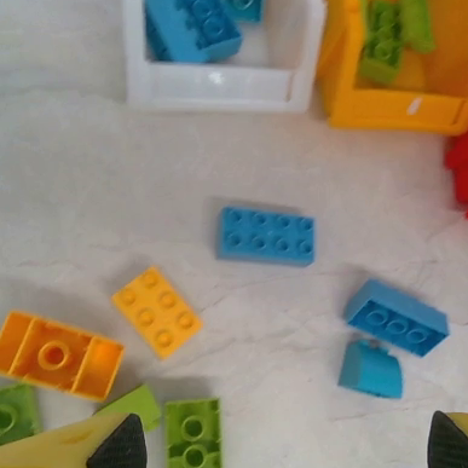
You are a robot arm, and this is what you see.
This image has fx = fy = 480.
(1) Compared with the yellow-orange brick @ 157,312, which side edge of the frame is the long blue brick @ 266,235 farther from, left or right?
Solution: left
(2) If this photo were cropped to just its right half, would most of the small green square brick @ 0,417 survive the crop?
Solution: no
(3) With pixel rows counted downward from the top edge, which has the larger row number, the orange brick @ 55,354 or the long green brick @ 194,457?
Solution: the long green brick
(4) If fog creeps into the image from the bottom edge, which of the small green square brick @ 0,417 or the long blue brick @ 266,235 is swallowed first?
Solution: the small green square brick
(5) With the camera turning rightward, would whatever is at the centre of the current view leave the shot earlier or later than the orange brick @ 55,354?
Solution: later
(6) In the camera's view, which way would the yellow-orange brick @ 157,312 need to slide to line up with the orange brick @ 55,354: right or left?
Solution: left
